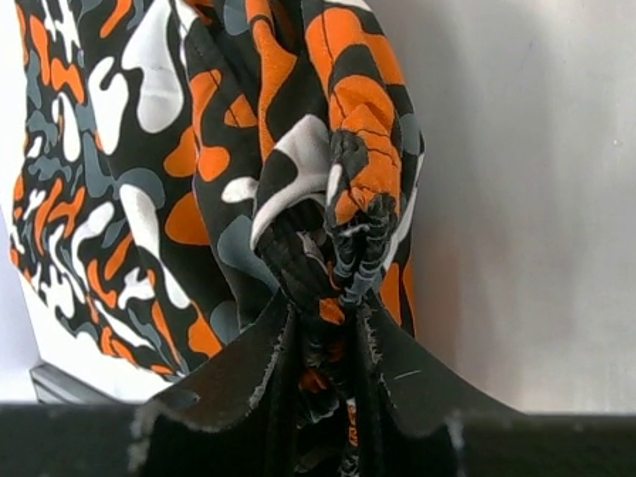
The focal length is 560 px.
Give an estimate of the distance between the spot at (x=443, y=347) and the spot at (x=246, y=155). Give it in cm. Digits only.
12.1

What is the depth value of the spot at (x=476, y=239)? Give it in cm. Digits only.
21.6

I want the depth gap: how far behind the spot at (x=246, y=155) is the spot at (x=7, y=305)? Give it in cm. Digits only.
47.7

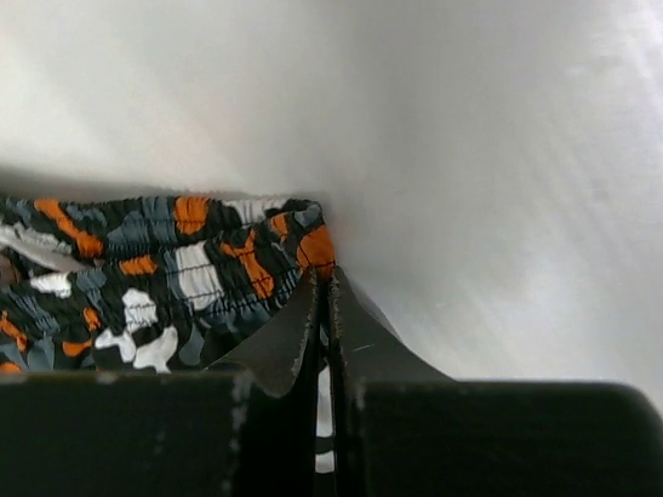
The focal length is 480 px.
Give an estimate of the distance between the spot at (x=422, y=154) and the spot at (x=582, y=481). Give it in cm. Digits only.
12.6

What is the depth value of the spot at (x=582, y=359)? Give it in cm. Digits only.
15.6

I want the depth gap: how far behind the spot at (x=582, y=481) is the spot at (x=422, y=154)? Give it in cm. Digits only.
11.6

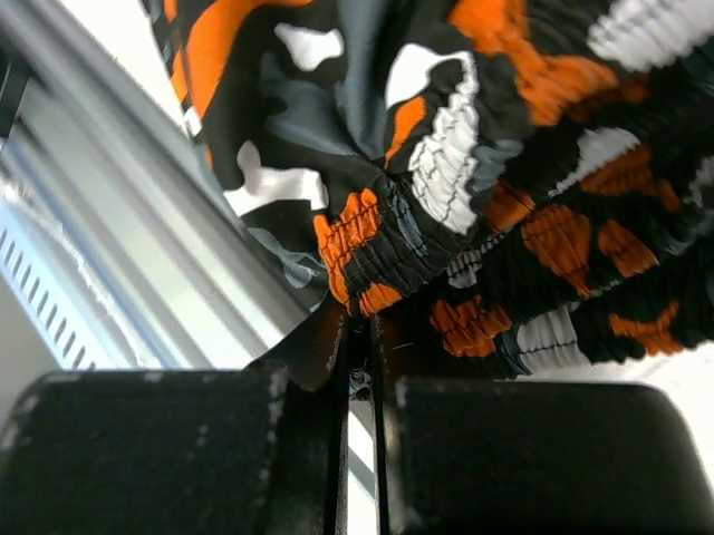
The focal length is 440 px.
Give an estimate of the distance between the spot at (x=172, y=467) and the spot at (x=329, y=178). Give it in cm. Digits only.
12.8

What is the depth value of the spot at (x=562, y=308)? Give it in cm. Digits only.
15.1

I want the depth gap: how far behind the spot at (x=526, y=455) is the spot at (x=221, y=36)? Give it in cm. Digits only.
11.7

